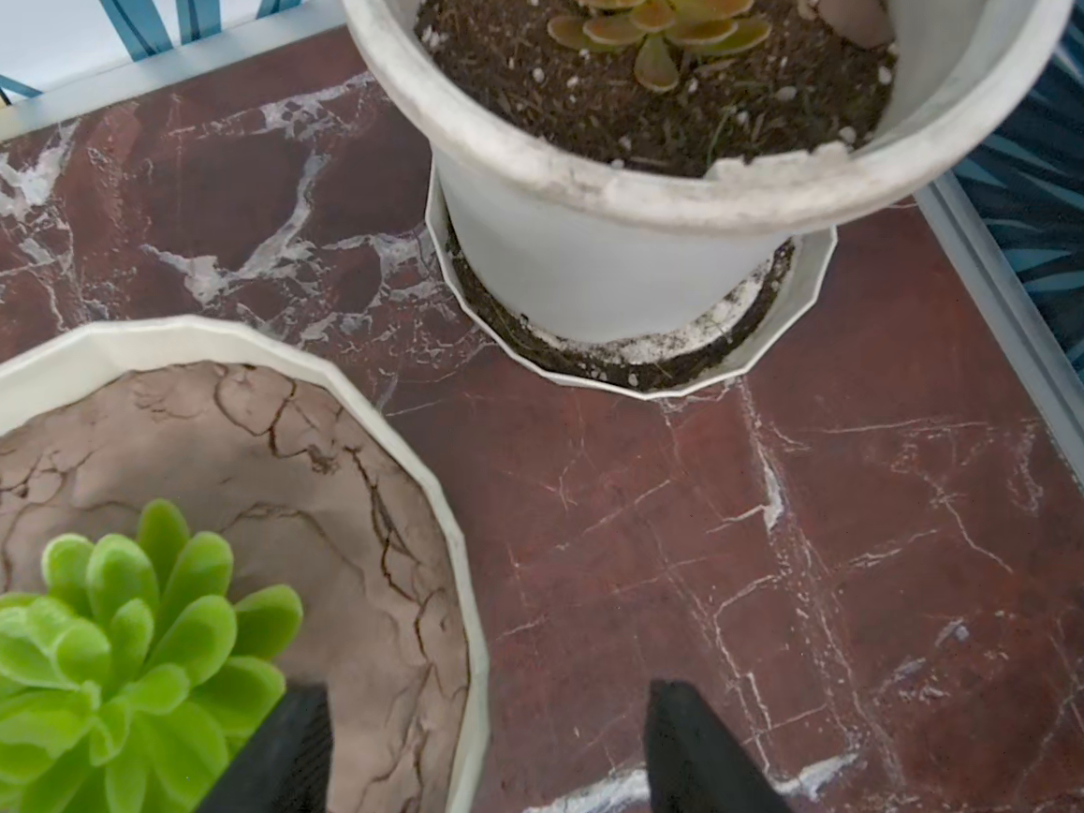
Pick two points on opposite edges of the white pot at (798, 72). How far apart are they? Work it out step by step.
Physical size ≈ 13.5 cm
Opposite edges: (373, 72), (1039, 72)
Apparent size = 1039 - 373 = 666 px
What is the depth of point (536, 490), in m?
0.249
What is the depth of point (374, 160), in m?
0.289
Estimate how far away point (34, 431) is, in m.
0.144
